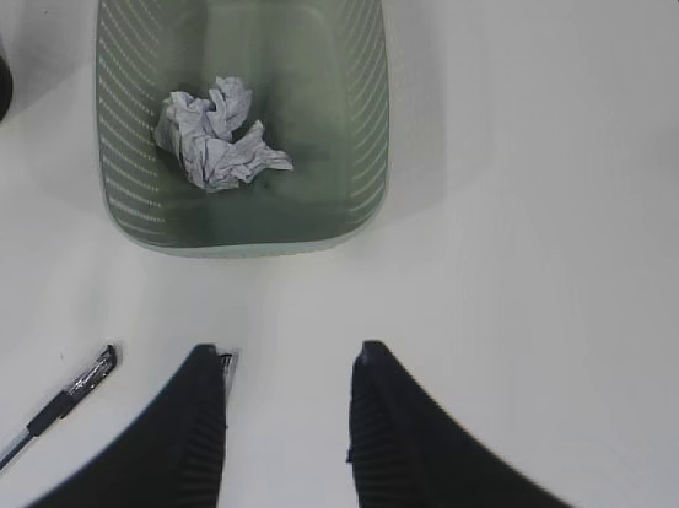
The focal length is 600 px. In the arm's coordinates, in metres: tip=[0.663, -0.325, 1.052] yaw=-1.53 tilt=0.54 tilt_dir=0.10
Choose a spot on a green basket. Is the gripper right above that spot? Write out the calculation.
Green basket: at (295, 30)
Going straight down, the gripper lands at: (291, 319)
Gap right in the image ≈ 0.004 m
Gap up in the image ≈ 0.198 m
Image right, in the arm's axes = (cos(yaw), sin(yaw)) = (cos(-1.53), sin(-1.53)) = (0.041, -0.999)
Image up, in the arm's axes = (-sin(yaw), cos(yaw)) = (0.999, 0.041)
Move = gap right · image right + gap up · image up = 0.004 · (0.041, -0.999) + 0.198 · (0.999, 0.041) = (0.198, 0.004) m
Target = tip + move = (0.663, -0.325) + (0.198, 0.004) = (0.861, -0.321) m
Length of the move = √(0.198² + 0.004²) = 0.198 m
Lined up (within 0.02 m)? 0.198 ≥ 0.02, so no
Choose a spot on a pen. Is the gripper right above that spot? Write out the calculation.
Pen: at (69, 398)
Going straight down, the gripper lands at: (291, 319)
Gap right in the image ≈ -0.136 m
Gap up in the image ≈ -0.045 m
Image right, in the arm's axes = (cos(yaw), sin(yaw)) = (cos(-1.53), sin(-1.53)) = (0.041, -0.999)
Image up, in the arm's axes = (-sin(yaw), cos(yaw)) = (0.999, 0.041)
Move = gap right · image right + gap up · image up = -0.136 · (0.041, -0.999) + (-0.045) · (0.999, 0.041) = (-0.051, 0.134) m
Target = tip + move = (0.663, -0.325) + (-0.051, 0.134) = (0.612, -0.191) m
Length of the move = √((-0.051)² + 0.134²) = 0.143 m
Lined up (within 0.02 m)? 0.143 ≥ 0.02, so no
